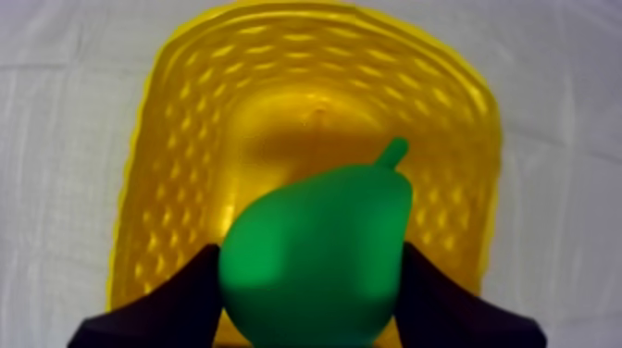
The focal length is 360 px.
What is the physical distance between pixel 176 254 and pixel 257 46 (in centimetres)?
13.2

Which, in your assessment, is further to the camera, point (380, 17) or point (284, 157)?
point (284, 157)

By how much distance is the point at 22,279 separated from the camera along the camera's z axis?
0.223 m

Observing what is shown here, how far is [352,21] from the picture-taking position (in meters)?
0.171

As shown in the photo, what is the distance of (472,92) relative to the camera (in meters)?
0.173

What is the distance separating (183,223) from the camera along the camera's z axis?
0.209 metres

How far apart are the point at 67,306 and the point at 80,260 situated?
0.045 meters

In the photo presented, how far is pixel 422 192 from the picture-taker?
229 mm

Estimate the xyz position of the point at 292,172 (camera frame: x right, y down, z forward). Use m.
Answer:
(-0.020, -0.002, 0.253)

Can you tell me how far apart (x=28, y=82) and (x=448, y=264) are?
36.6 cm

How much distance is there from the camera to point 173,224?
0.196m

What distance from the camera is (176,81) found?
0.170 metres

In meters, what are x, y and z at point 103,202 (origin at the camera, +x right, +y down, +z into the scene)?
(-0.167, 0.020, 0.237)

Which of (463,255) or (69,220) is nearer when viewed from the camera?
(463,255)

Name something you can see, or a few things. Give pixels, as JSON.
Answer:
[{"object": "pear", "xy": [315, 254]}]

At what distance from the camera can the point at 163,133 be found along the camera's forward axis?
171 millimetres

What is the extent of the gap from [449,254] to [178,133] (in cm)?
16.7
